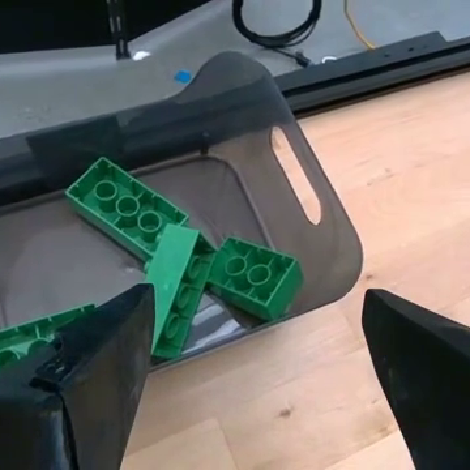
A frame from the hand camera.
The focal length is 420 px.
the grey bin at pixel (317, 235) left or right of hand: right
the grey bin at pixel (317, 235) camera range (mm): 216
